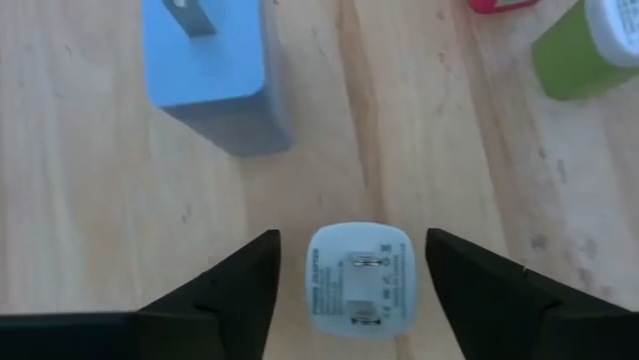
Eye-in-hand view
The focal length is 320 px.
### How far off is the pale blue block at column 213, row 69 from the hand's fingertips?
2.7 inches.

